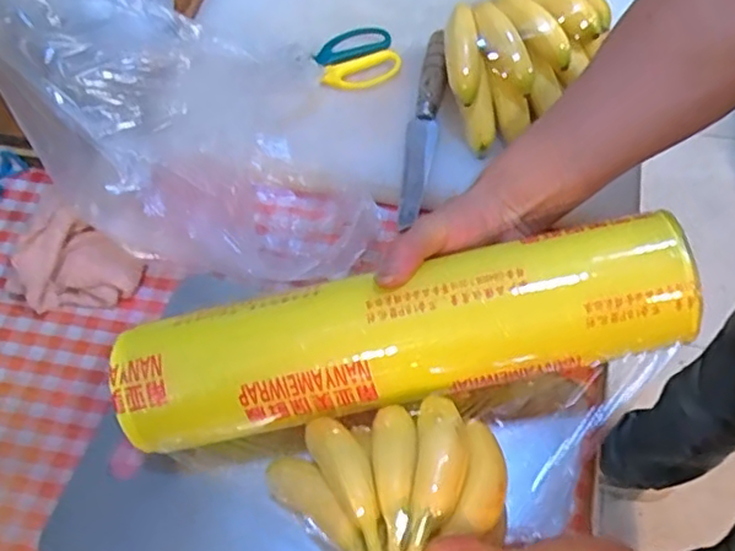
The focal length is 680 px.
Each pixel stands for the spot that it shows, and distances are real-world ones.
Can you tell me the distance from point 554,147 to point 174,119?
10.84 inches

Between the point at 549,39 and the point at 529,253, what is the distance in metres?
0.242

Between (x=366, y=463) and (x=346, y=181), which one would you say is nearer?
(x=366, y=463)

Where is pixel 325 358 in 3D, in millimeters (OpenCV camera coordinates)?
(-26, 55, 442)

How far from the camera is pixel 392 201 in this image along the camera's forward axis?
0.595 m

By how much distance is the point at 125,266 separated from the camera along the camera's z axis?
570 mm

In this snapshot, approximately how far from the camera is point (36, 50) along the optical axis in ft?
1.572

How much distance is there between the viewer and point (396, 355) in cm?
42.5

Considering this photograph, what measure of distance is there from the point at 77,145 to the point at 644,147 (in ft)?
1.306

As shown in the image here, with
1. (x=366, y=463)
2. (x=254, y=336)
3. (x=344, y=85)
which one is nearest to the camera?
(x=366, y=463)

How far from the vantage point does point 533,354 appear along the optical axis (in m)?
0.418

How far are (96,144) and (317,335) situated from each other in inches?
8.49

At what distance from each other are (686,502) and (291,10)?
109.1 cm

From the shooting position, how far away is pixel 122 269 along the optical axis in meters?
0.567

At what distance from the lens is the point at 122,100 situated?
1.610 ft

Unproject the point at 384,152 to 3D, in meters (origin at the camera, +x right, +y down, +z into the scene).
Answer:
(0.016, -0.108, 0.604)

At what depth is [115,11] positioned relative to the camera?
543mm

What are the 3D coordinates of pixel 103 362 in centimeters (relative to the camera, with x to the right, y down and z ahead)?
(-20.8, 7.0, 54.6)

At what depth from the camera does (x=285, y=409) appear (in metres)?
0.428

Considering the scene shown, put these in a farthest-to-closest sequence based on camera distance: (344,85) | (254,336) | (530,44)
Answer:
(344,85) > (530,44) > (254,336)

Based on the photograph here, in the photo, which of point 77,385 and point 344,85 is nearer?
point 77,385

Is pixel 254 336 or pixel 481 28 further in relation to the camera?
pixel 481 28

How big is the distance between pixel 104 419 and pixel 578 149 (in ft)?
1.301
